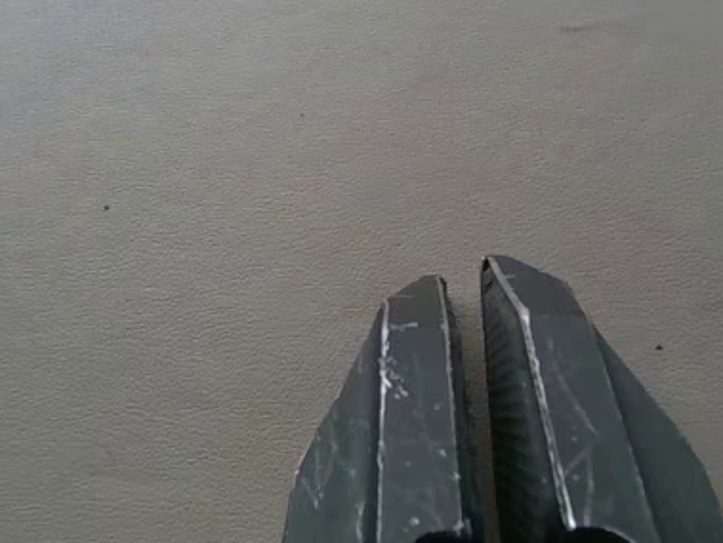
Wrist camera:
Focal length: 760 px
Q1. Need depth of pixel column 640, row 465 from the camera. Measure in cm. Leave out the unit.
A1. 6.5

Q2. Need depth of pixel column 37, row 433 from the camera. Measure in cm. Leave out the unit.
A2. 10.9

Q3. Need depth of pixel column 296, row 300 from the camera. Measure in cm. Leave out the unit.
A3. 11.4

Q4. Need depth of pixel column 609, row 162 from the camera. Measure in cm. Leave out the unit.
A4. 12.0

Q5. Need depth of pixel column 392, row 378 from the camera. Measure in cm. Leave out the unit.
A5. 7.4

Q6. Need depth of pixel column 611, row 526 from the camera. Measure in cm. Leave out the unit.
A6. 6.0

